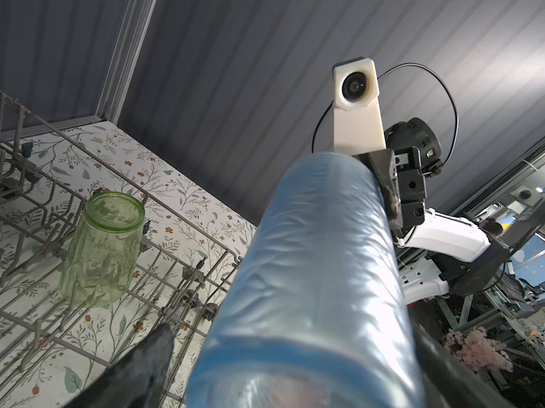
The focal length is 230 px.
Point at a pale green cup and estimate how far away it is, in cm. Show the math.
Pixel: (106, 248)
Edge pixels: (85, 307), (123, 193)
Size in the image = sqrt((123 - 85)**2 + (307 - 193)**2) = 120 px
Real size ~ 15.2 cm
Depth = focal length * real size / size in the image = 230 * 15.2 / 120 = 29.1 cm
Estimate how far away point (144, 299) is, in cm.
38.7
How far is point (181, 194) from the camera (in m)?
0.64
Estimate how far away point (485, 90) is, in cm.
57.3
